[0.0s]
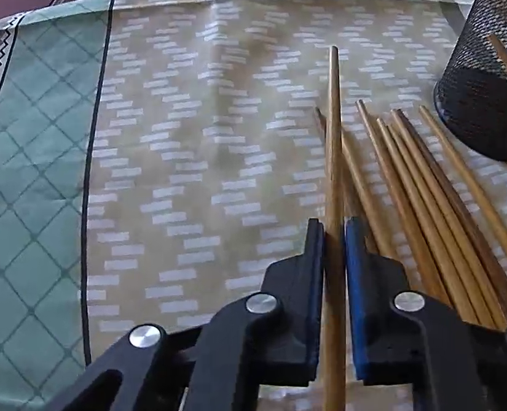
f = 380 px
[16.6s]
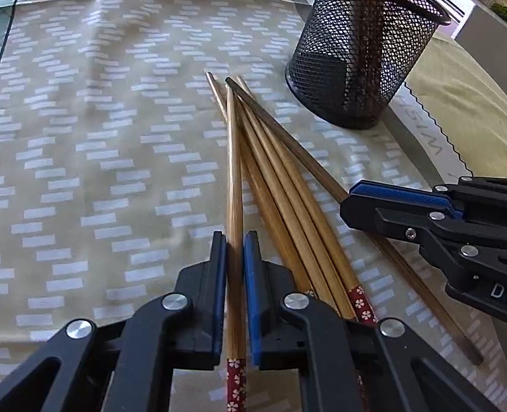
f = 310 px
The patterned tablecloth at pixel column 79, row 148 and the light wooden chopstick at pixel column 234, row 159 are 7.8 centimetres apart.
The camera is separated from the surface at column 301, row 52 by 18.5 centimetres.
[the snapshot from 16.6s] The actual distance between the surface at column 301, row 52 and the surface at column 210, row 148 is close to 9.3 centimetres.
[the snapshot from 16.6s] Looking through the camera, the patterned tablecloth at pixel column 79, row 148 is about 13.5 centimetres away.
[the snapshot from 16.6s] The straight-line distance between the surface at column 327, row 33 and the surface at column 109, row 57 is 14.1 centimetres.
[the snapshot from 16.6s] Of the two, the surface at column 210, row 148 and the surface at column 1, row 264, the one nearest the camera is the surface at column 1, row 264.
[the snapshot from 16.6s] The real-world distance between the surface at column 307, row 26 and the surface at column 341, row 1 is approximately 4.0 centimetres.
